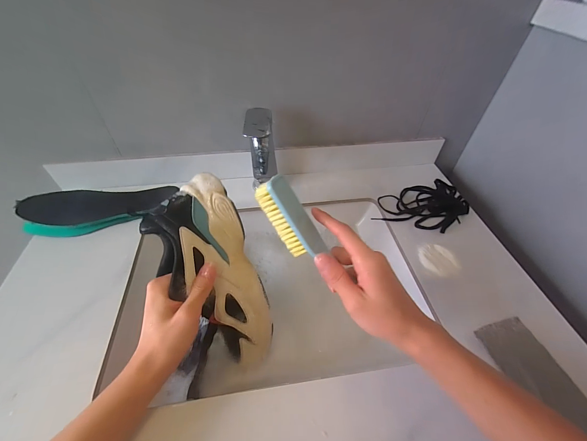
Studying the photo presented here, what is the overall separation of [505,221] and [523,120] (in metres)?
0.20

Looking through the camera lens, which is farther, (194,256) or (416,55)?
(416,55)

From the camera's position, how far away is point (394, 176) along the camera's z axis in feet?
1.91

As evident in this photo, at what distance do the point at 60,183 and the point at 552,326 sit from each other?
0.87 meters

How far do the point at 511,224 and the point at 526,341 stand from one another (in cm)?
27.6

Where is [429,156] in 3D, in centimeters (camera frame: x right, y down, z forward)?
(30.0, -14.1, 58.9)

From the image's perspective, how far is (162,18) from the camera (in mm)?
501

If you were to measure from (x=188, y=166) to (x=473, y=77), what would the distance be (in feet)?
2.01

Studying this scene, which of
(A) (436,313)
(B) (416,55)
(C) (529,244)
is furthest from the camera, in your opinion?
(B) (416,55)

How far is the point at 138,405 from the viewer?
28.0cm

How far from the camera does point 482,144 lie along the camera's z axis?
0.58m

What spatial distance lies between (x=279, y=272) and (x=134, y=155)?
0.37m

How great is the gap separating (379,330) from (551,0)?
55.7cm

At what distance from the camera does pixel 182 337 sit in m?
0.29

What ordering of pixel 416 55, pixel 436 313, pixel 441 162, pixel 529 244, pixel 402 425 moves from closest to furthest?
pixel 402 425, pixel 436 313, pixel 529 244, pixel 416 55, pixel 441 162

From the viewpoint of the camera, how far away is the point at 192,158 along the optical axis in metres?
0.54

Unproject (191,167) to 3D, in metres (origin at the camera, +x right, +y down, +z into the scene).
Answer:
(-0.208, -0.109, 0.544)

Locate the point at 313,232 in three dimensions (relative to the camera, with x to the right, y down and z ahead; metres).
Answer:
(0.023, 0.014, 0.309)

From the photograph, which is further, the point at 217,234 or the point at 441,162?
the point at 441,162

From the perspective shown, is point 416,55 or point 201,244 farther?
point 416,55

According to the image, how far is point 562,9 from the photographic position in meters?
0.40

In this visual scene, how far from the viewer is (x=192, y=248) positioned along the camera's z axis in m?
0.32

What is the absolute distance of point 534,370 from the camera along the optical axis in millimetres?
328
